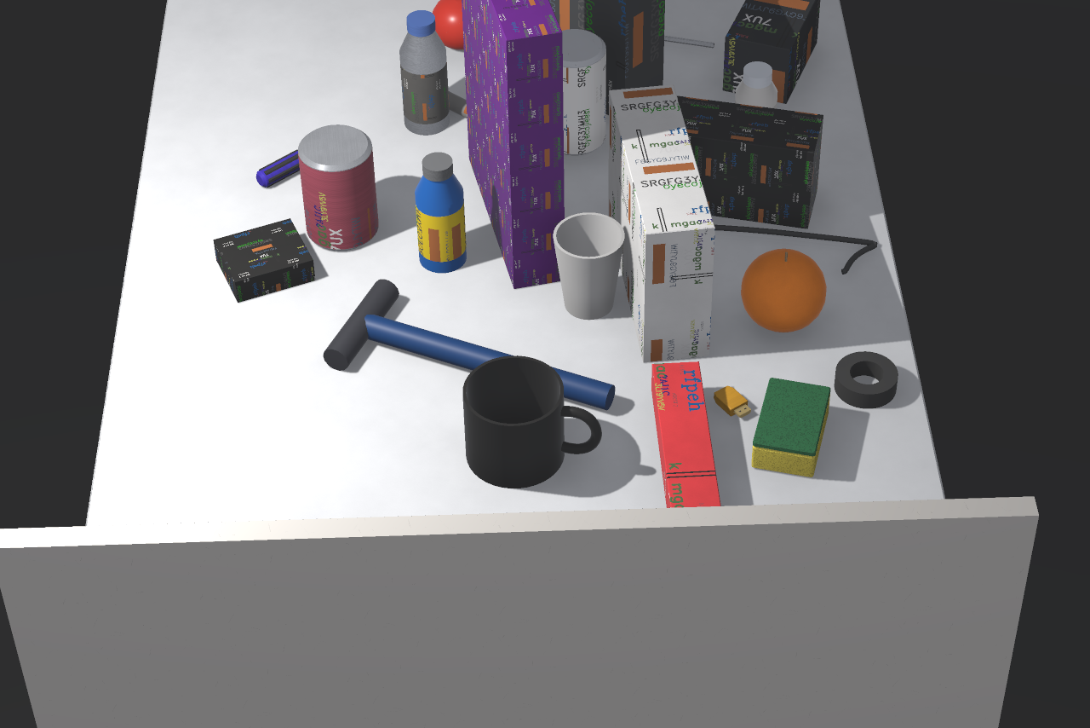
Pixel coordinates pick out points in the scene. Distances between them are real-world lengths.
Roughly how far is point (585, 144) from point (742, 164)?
7.79 inches

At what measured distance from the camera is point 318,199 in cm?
231.7

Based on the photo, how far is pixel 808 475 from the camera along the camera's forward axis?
211.8 cm

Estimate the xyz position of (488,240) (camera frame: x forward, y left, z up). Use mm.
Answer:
(2371, 58, 126)

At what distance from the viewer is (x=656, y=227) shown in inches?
83.89

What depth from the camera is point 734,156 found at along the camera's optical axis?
233.5 centimetres

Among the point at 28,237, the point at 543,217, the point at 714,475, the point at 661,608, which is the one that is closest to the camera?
the point at 661,608

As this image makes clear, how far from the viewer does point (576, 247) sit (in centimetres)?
228.2

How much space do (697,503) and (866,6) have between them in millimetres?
2420

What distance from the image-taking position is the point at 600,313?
2.278 meters

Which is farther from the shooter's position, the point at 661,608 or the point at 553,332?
the point at 553,332

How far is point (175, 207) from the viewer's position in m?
2.417

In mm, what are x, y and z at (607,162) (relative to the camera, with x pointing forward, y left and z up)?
(2461, -66, 213)

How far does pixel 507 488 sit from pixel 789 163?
468 mm

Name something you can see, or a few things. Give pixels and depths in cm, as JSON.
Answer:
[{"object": "bottle", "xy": [440, 216], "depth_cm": 228.4}, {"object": "plug", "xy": [731, 401], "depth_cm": 218.0}]

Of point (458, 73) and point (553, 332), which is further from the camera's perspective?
point (458, 73)

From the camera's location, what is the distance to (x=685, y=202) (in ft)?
7.074

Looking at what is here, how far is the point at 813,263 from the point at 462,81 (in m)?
0.529
